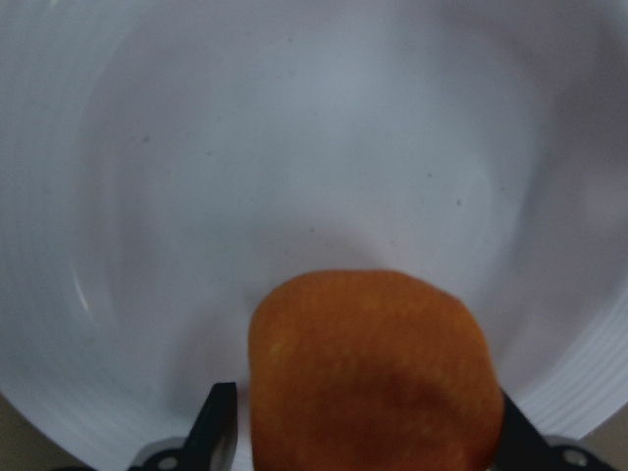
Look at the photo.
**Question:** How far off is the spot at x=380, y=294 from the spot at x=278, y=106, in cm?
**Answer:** 6.0 cm

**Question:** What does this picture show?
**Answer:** A close-up, blurry view of a rounded orange object between dark gripper parts, in front of a round white dish.

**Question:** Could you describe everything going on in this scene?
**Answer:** A rounded orange object is held close to the camera, with dark gripper parts visible on either side of it. Behind it is a round white dish with a ridged rim and a few small dark specks. The view is rather dim and blurry, and bits of a brownish surface show at the lower corners.

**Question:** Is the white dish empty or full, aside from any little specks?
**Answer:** It looks empty.

